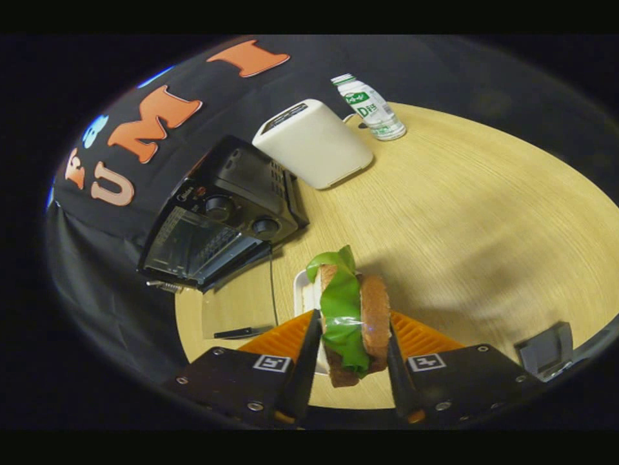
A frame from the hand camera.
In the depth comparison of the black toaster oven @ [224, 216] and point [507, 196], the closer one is point [507, 196].
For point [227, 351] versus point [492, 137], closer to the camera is point [227, 351].
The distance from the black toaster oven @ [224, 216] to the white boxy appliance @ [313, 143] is 0.161 m.
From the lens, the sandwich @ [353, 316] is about 0.108 m away.
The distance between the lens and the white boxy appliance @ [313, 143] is 0.272 m.
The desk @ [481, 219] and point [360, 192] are 0.180 m apart.
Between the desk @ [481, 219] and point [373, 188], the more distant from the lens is point [373, 188].
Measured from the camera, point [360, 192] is 0.307 m away.
